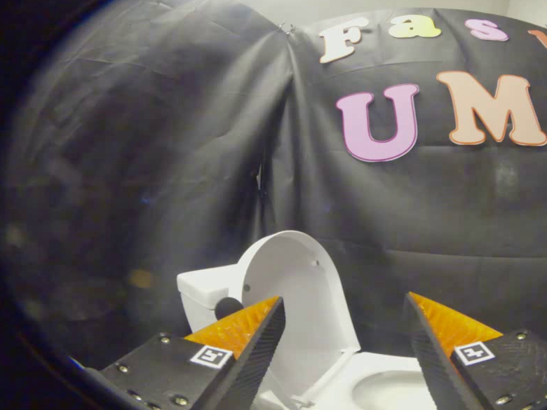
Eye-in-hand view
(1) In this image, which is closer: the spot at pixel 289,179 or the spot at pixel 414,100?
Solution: I'd say the spot at pixel 414,100.
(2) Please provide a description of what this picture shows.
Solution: A two-fingered gripper with orange-tipped jaws is positioned before a white toilet with its lid raised, against a black sheet decorated with colourful letters.
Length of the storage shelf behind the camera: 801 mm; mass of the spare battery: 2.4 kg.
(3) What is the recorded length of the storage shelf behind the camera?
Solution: The recorded length of the storage shelf is 801 mm.
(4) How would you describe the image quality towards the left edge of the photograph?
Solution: Dark, with curved vignetting
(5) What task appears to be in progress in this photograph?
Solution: Approaching or operating a toilet
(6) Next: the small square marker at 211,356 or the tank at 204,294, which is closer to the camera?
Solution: I'd say the small square marker.
